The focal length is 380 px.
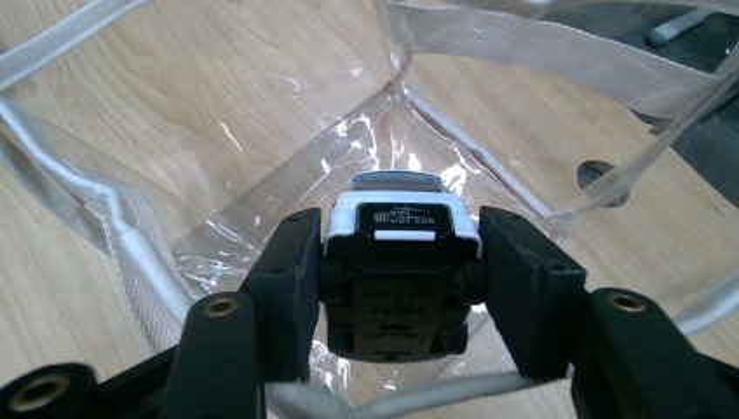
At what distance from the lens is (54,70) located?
12.40 inches

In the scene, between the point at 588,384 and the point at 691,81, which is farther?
the point at 691,81

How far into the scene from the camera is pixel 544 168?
329mm

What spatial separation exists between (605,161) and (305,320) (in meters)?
0.351

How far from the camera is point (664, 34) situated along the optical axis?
1249 millimetres

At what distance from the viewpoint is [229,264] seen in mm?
274

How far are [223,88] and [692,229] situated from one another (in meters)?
0.421

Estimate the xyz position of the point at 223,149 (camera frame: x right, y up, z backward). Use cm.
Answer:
(-11.7, 4.8, -30.5)

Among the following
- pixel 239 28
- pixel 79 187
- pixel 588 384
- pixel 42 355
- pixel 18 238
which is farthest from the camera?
pixel 239 28

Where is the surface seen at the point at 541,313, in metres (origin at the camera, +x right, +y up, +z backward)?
(0.032, -0.020, -0.071)

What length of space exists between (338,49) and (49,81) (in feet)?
0.798

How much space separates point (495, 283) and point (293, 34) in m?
0.332

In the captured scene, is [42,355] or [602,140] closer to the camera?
[42,355]

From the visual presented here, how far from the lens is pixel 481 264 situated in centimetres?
9.4

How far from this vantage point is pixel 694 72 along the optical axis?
0.162 m

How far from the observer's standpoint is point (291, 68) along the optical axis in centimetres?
33.7

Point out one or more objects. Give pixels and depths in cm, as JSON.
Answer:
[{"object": "toy car", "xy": [401, 262], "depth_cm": 9.4}]

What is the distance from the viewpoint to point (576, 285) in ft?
0.228
